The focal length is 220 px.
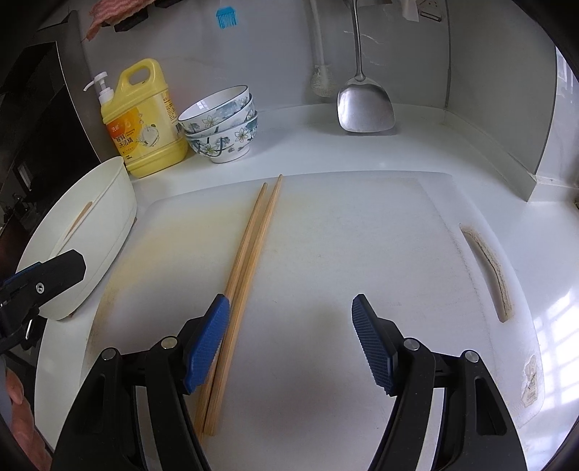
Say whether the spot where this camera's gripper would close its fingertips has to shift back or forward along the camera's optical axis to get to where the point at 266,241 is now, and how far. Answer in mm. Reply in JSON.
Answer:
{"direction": "forward", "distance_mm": 49}

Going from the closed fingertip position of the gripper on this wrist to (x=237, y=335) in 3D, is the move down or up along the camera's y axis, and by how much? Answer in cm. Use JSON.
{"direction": "down", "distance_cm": 1.9}

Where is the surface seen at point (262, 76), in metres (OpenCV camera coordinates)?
(-0.052, -0.307, 0.314)

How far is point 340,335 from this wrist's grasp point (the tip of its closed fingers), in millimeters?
33

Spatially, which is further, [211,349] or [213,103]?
[213,103]

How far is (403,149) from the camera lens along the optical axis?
27.9 centimetres

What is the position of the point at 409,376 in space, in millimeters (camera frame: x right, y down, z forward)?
(38, 42, 56)

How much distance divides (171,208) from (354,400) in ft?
0.862

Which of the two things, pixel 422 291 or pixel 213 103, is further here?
pixel 213 103

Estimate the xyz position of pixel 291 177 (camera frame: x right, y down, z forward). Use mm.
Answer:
(0, -75, 234)

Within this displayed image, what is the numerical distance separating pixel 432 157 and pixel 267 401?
1.148 ft

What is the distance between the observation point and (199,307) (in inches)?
5.80

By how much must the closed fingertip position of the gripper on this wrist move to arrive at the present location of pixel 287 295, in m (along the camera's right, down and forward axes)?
(-0.003, -0.005, 0.016)

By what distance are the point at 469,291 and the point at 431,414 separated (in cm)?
9.1

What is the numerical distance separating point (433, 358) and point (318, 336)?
0.242 ft

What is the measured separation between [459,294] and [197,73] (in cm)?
48.9

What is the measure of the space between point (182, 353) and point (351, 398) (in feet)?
0.292

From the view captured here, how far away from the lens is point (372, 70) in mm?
295

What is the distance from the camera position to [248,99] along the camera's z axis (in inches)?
10.31

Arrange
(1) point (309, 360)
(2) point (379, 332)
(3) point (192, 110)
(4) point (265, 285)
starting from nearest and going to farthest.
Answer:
1. (2) point (379, 332)
2. (1) point (309, 360)
3. (4) point (265, 285)
4. (3) point (192, 110)

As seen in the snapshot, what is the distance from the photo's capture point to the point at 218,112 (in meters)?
0.237

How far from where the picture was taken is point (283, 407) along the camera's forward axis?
0.325 ft

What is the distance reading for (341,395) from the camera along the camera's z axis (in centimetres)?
9.9

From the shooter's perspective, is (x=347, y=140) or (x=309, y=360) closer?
(x=309, y=360)

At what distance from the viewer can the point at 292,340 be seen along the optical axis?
4.91 inches

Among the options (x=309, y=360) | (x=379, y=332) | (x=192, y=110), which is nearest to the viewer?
(x=379, y=332)

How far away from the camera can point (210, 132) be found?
0.845ft
